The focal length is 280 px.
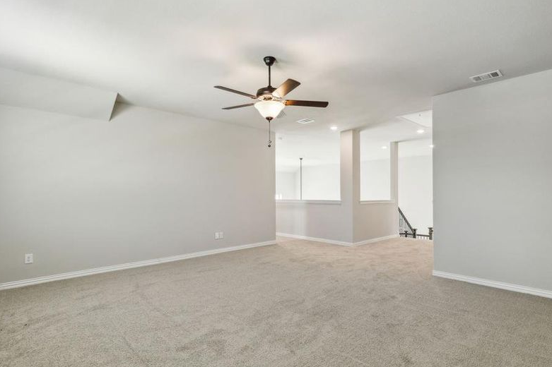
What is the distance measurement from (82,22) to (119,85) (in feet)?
4.62

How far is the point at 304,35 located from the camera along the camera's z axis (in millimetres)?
2570

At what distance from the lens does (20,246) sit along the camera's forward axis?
360 cm

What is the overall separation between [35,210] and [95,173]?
839 mm

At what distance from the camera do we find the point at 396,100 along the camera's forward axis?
4.32 metres

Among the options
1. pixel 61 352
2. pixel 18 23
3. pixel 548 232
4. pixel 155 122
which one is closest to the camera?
pixel 61 352

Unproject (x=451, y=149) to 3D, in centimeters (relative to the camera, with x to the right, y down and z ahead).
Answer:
(244, -48, 393)

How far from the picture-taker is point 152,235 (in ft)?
15.4

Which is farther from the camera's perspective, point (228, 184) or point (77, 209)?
point (228, 184)

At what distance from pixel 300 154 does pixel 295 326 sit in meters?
8.14

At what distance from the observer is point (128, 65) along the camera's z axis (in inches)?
126

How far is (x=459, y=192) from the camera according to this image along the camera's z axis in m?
3.85

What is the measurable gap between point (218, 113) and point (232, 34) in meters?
2.57

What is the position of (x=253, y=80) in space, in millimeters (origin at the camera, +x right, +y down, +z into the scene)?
(-281, -1292, 3551)

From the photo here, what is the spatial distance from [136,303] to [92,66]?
2646 mm

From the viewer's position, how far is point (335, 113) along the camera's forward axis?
16.6 feet

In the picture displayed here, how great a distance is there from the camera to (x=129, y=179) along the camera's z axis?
14.8 feet

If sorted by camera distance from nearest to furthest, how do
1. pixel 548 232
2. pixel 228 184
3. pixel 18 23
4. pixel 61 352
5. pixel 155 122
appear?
pixel 61 352 < pixel 18 23 < pixel 548 232 < pixel 155 122 < pixel 228 184

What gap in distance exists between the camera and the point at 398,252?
5.53 meters

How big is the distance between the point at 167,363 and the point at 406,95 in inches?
166

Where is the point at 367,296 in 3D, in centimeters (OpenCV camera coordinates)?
(101, 125, 312)

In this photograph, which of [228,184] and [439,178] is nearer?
[439,178]

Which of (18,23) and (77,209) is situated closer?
(18,23)
